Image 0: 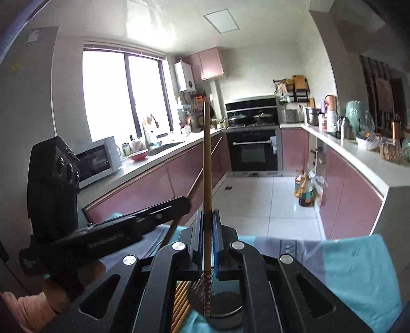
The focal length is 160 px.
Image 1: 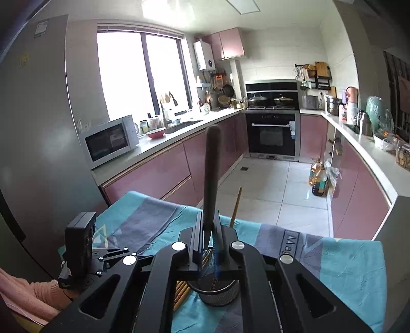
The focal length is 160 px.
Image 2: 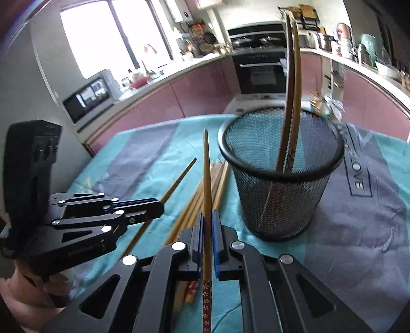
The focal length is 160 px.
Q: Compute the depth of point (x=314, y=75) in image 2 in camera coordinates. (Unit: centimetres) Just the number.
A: 136
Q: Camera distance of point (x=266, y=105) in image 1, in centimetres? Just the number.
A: 209
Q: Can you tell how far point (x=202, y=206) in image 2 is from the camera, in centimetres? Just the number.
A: 19
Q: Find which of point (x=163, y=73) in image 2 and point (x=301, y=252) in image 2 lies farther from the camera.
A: point (x=163, y=73) in image 2
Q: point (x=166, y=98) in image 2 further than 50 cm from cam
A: yes
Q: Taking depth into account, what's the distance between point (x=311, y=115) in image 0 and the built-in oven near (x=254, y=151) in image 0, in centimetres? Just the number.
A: 102
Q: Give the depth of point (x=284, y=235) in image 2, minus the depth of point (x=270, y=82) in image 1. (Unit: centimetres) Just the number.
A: -192
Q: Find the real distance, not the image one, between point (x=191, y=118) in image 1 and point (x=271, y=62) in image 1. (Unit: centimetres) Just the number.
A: 169
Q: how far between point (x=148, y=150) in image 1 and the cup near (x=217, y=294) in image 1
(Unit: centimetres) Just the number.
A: 92
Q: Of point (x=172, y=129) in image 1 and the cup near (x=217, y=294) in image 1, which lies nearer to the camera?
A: cup near (x=217, y=294) in image 1
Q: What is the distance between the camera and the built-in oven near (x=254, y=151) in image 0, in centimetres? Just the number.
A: 224
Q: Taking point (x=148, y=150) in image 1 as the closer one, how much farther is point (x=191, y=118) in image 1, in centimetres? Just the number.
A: 106
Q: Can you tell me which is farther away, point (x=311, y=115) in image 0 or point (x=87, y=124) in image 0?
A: point (x=311, y=115) in image 0
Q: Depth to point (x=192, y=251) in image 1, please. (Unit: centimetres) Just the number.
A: 8
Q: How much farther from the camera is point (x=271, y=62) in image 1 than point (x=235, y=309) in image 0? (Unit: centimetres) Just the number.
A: 172
